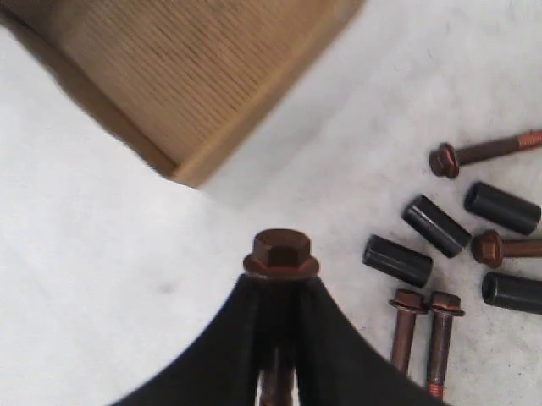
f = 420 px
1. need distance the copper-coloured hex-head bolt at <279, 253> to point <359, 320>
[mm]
Measured in 3D, the distance from the copper-coloured hex-head bolt at <279, 253> to point <359, 320> is 160 mm.
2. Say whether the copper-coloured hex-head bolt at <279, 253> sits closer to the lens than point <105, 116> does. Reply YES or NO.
YES.
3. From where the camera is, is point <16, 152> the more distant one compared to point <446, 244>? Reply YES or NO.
YES.
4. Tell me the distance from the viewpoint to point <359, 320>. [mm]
The z-distance from the camera to point <359, 320> is 244 mm.
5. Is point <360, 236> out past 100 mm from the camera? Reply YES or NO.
YES.
